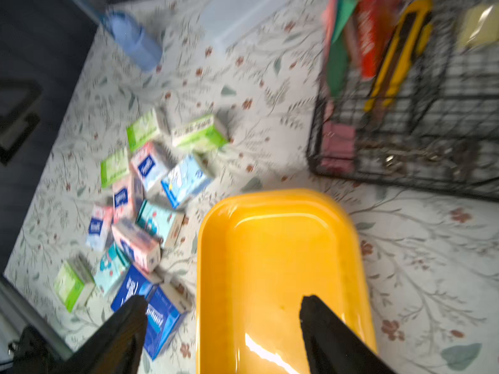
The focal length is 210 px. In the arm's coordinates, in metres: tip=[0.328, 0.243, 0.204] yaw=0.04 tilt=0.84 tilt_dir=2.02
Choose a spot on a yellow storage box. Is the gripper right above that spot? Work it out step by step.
Yellow storage box: pixel (279, 255)
Spot straight below the gripper: (289, 272)
Offset right in the picture: about -0.011 m
Offset up in the picture: about 0.018 m
Picture right, in the arm's axes = (cos(yaw), sin(yaw)) = (cos(0.04), sin(0.04)) = (0.999, 0.040)
Picture up, in the arm's axes = (-sin(yaw), cos(yaw)) = (-0.040, 0.999)
Move = offset right * picture right + offset up * picture up = -0.011 * (0.999, 0.040) + 0.018 * (-0.040, 0.999) = (-0.012, 0.018) m
New position = tip + move = (0.328, 0.243) + (-0.012, 0.018) = (0.316, 0.261) m
Distance to move = sqrt((-0.012)^2 + 0.018^2) = 0.022 m
Lined up (within 0.02 m)? 0.022 >= 0.02, so no
